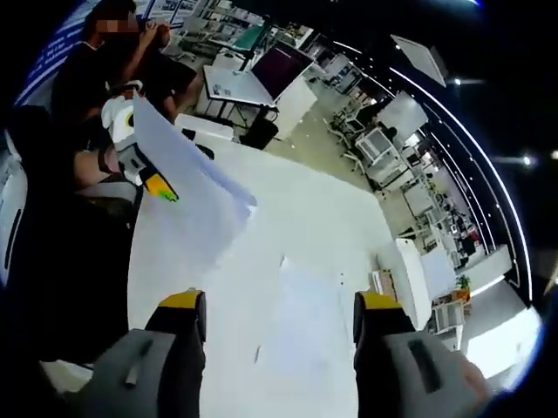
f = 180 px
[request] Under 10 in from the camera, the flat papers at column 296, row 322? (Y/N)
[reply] N.
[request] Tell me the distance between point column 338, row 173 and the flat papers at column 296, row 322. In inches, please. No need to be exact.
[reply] 105 in.
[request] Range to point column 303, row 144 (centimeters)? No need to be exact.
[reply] 269 cm.
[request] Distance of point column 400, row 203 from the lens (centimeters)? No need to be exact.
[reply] 412 cm.
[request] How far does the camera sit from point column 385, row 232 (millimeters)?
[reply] 923 mm.
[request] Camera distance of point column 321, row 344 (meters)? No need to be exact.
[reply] 0.39 m.
